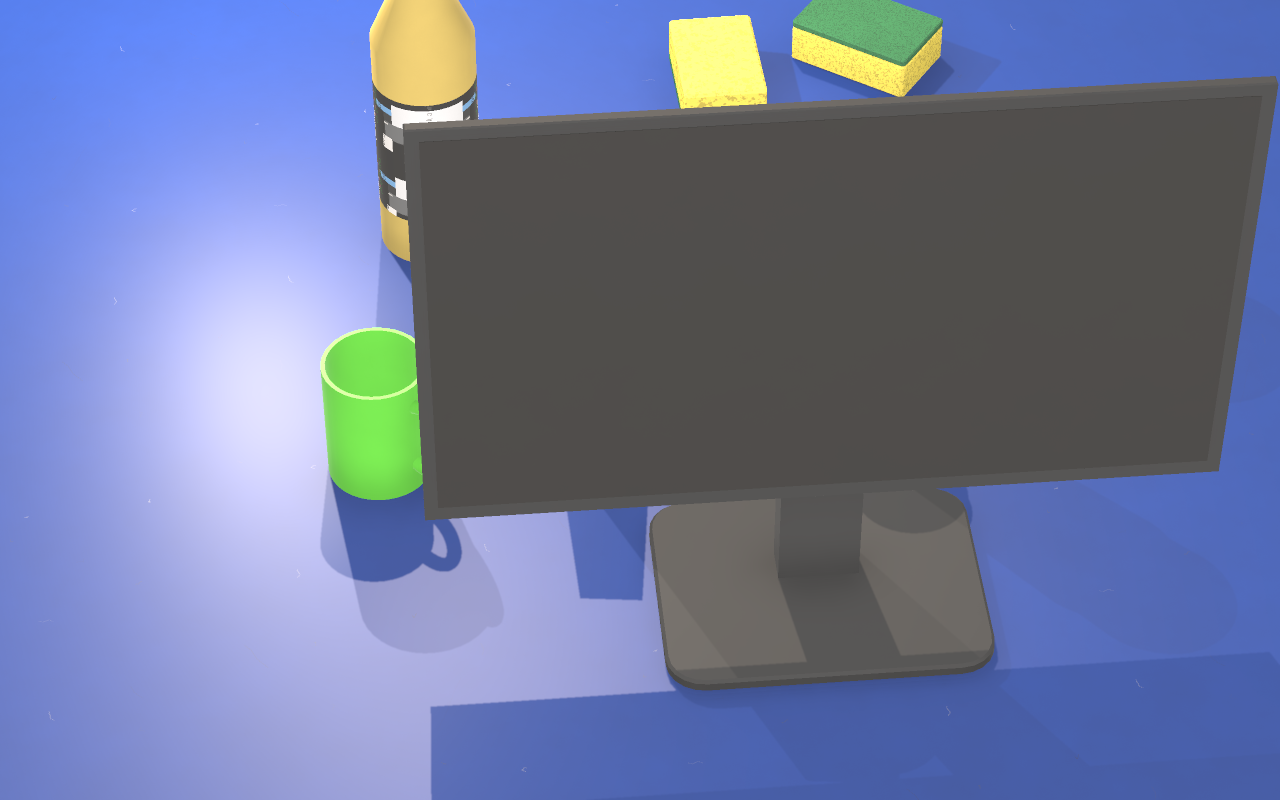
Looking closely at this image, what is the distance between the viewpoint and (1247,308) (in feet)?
8.66

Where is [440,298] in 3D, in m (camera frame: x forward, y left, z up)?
(2.213, 0.123, 0.063)

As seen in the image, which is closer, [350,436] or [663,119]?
[663,119]

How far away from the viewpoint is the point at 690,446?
2318 mm

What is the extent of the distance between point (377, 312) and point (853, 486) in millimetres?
451

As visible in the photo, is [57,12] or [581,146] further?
[57,12]

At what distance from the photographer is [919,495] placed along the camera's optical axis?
2482 millimetres

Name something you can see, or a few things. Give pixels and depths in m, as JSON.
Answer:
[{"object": "monitor", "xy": [828, 339], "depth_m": 2.265}, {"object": "mug", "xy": [372, 413], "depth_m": 2.436}]

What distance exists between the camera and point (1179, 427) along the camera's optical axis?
2.35 metres

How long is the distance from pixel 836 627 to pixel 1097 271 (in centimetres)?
31.5

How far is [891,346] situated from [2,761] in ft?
2.08

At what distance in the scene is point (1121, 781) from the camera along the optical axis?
2.31 metres

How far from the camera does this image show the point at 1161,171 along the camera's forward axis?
7.200 feet

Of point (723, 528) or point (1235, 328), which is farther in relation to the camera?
point (723, 528)

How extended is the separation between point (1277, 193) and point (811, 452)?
1.918 feet

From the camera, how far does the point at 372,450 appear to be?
8.071 ft

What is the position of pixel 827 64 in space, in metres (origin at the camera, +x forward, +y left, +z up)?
(2.841, -0.149, 0.266)

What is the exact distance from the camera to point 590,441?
7.570ft
